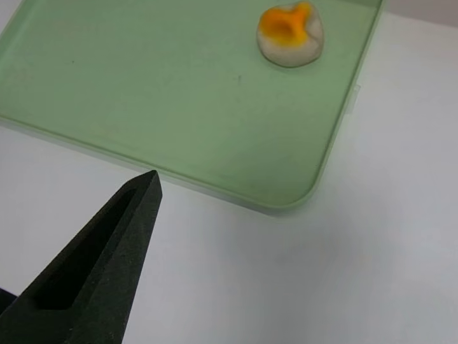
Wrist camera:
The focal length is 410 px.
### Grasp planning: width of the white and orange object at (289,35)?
approximately 2.3 inches

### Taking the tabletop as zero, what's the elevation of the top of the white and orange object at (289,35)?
approximately 1.8 inches

